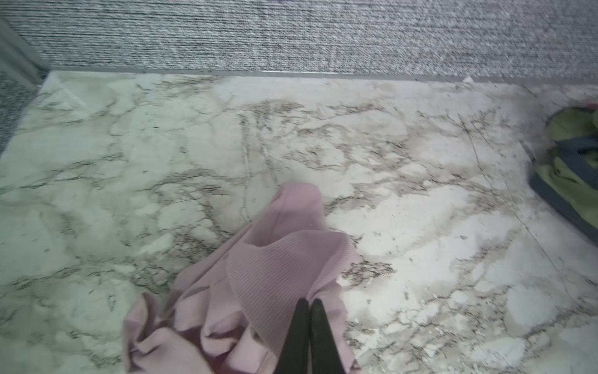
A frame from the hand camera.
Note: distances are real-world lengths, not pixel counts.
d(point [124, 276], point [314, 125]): 31.7 cm.
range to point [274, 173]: 30.9 cm.
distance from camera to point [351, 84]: 38.4 cm.
